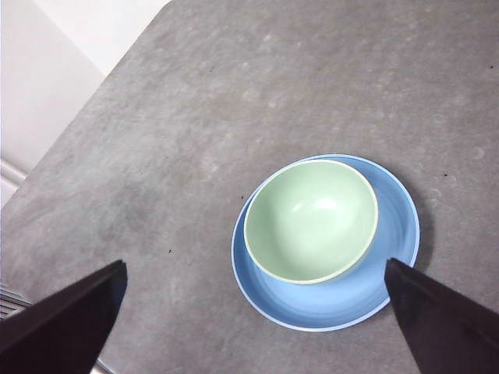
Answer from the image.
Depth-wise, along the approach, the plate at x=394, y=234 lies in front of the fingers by 20.9 centimeters.
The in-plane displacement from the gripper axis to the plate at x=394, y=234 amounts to 13.9 centimeters right and 10.2 centimeters down.
